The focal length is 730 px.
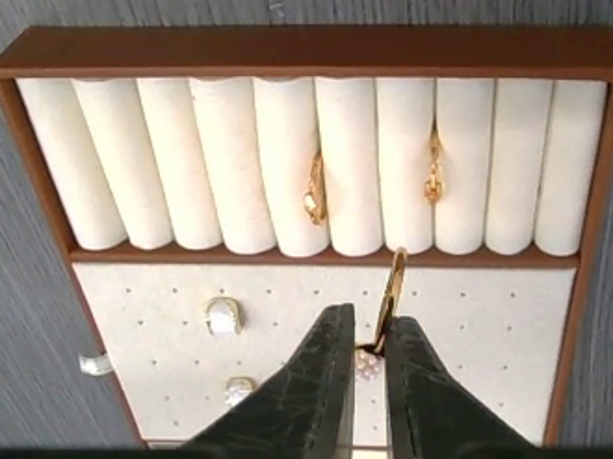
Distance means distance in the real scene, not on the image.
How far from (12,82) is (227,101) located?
0.055m

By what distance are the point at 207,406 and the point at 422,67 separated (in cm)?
14.9

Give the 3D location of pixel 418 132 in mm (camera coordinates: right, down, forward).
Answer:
(28, -24, 182)

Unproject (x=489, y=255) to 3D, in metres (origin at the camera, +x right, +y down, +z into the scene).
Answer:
(0.052, 0.007, 0.204)

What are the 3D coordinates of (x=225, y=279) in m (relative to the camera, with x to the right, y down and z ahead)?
(-0.024, 0.015, 0.220)

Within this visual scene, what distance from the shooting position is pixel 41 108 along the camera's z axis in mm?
194

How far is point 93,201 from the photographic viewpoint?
0.211 metres

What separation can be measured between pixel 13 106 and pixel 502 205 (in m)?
0.129

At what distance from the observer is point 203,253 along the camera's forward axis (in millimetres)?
216

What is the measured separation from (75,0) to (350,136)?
0.264 feet

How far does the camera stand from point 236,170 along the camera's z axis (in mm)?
197

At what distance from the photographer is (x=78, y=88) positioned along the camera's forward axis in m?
0.188

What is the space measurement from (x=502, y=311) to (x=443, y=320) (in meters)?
0.018

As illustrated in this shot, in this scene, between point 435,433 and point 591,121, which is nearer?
point 435,433

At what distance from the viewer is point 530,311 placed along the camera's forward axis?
0.212 m

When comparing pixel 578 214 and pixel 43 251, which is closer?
pixel 578 214

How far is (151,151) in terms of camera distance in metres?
0.200

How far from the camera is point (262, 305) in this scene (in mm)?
226

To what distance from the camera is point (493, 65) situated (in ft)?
0.548

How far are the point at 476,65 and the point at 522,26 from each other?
0.076ft

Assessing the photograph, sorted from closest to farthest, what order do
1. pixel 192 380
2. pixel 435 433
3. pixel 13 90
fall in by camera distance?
pixel 435 433 → pixel 13 90 → pixel 192 380

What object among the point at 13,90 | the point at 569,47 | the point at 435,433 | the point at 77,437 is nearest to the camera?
the point at 435,433

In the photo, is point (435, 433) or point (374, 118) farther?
point (374, 118)
